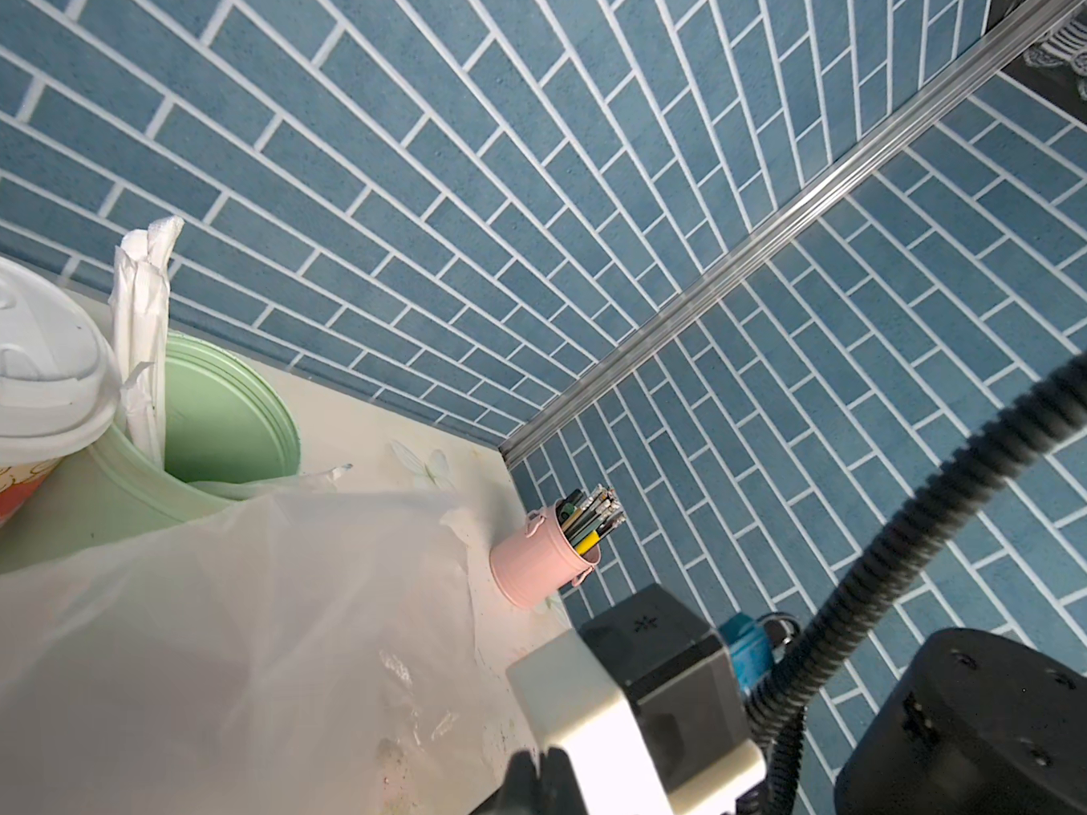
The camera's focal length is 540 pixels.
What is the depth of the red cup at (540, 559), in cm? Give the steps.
Physical size ≈ 8.5 cm
Edges: (515, 533), (564, 584)
Apparent size = √((564 − 515)² + (584 − 533)²) = 71 px
Depth = focal length × physical size / apparent size = 540 × 8.5 / 71 = 64.6 cm
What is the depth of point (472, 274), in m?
0.654
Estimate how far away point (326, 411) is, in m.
0.621
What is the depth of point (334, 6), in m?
0.403
